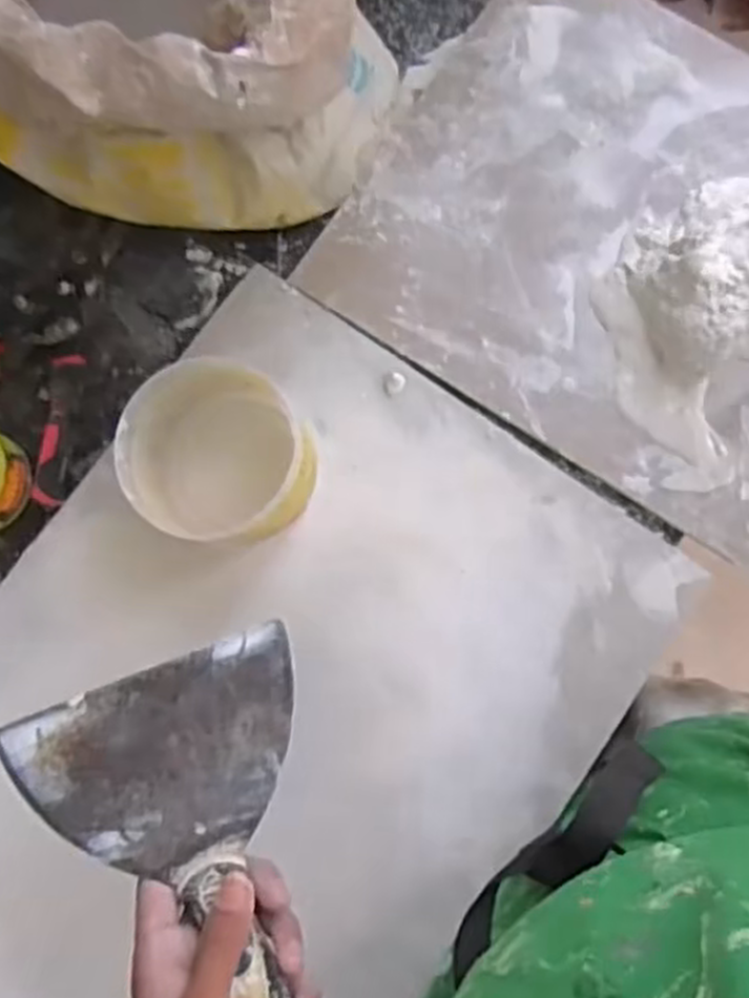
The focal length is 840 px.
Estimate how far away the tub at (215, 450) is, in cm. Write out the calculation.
Edge pixels: (112, 450), (318, 450)
Real size ≈ 14.1 cm
Size in the image = 318 − 112 = 206 px
Depth = focal length × real size / size in the image = 840 × 14.1 / 206 = 57.5 cm
